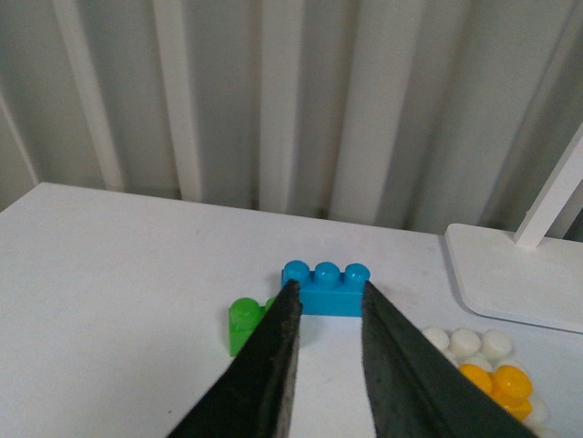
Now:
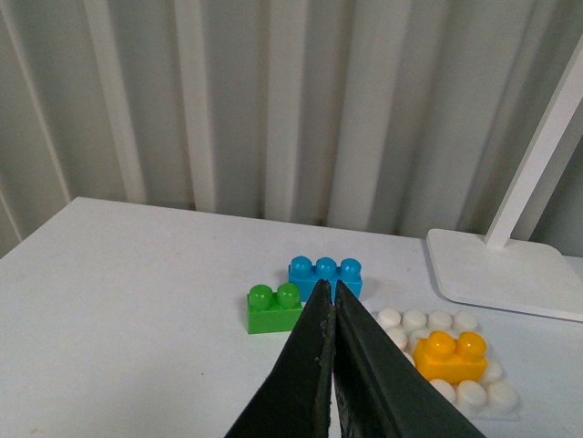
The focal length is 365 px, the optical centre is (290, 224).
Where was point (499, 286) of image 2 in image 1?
[535, 297]
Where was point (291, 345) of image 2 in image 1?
on the gripper
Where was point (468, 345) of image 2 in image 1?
[508, 384]
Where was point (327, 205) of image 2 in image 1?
[330, 195]
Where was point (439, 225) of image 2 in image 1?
[459, 219]
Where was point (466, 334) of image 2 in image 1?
[505, 369]
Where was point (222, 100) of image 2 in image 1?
[206, 70]
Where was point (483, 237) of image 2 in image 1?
[512, 235]
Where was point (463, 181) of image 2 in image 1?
[490, 168]
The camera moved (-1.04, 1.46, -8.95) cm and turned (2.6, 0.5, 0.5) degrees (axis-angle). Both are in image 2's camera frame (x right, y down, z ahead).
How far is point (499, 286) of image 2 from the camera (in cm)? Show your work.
Match in image 1: (535, 297)
Lens distortion: small
With the camera's turn undone = (535, 297) rotated by (-2.6, -0.5, -0.5) degrees = (534, 312)
Shift in x = 534 - 499 = 35 px
Pixels from centre = 534 - 290 = 244 px
Depth = (focal length * move right - pixels from centre * move ahead) / shift = (365 * (-1.04) - 244 * (-8.95)) / 35 = (-379.6 - (-2183.8)) / 35 = 1804.2 / 35 = 51.5 cm
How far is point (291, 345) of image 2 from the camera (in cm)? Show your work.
Match in image 1: it moves with the camera, so can't triangulate
Estimated depth ~ 7.2 cm
